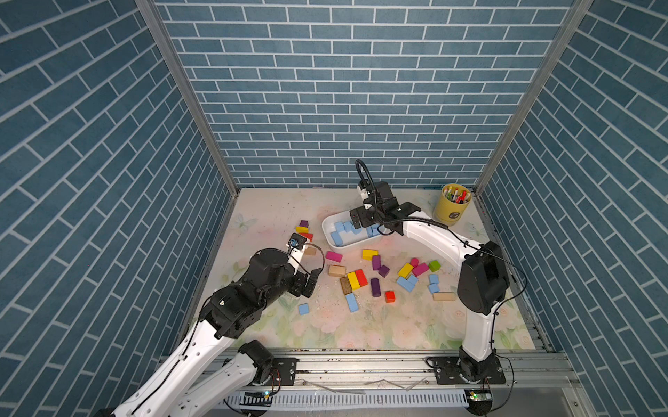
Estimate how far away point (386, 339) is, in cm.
81.8
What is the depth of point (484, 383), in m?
0.73
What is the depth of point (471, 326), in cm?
60.0
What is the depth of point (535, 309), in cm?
91.7
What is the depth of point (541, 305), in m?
0.88
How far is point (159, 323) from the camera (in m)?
0.77
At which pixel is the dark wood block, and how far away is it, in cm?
(347, 289), 90.5 cm
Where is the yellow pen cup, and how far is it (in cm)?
(454, 199), 107.4 cm
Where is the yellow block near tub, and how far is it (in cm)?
(367, 255), 98.6 cm
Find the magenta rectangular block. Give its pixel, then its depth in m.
(335, 256), 1.001 m
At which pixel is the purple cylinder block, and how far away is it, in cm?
(375, 284), 91.5 cm
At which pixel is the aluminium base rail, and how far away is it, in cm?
(473, 381), 68.2 cm
